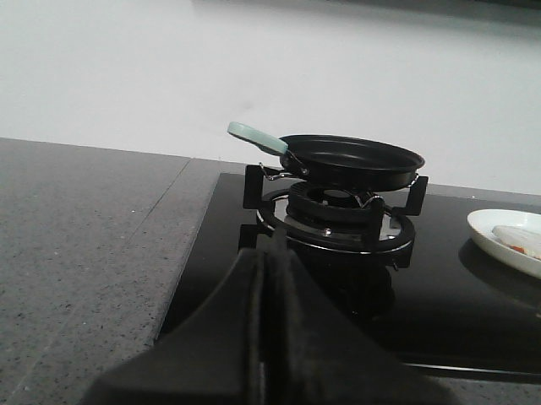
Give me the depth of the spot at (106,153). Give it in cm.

About 69.5 centimeters from the camera.

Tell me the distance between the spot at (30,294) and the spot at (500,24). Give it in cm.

That's roughly 73.2 centimeters.

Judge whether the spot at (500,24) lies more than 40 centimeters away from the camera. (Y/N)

Y.

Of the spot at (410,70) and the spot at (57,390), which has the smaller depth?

Looks like the spot at (57,390).

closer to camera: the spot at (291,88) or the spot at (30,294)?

The spot at (30,294) is closest.

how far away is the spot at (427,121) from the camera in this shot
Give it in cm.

I'd say 71.5 centimeters.

